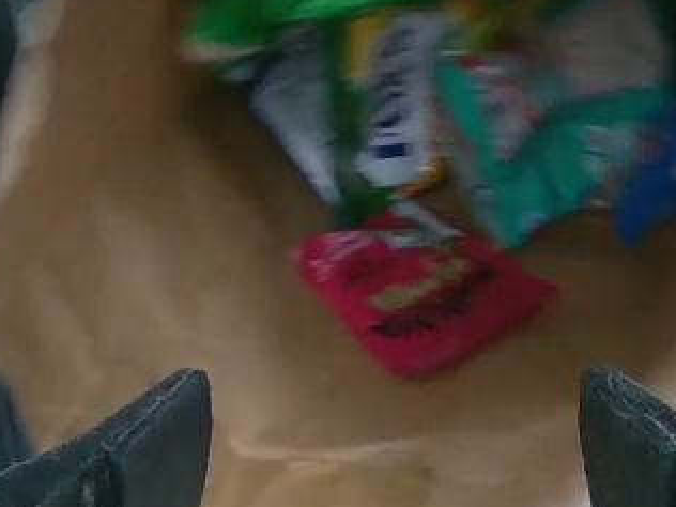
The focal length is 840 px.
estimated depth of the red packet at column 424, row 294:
380 millimeters
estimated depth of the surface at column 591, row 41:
401 millimeters
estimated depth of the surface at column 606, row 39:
401 millimeters
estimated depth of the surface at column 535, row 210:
391 millimeters
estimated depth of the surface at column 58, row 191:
322 millimeters
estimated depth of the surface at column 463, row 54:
399 millimeters
